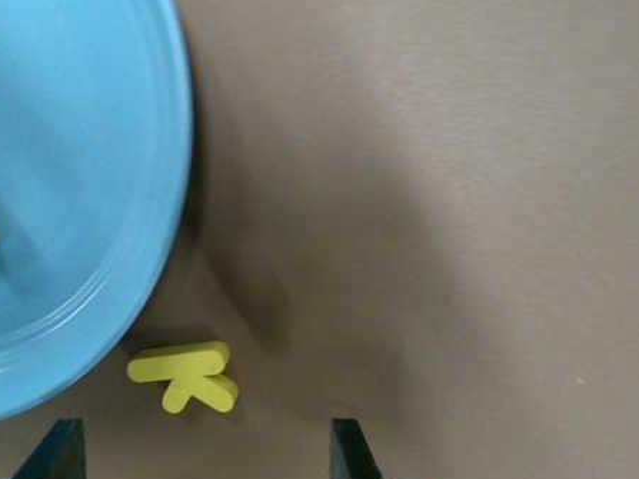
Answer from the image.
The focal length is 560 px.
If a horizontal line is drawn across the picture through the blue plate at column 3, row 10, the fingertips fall below it.
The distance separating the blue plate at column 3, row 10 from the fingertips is 6 inches.
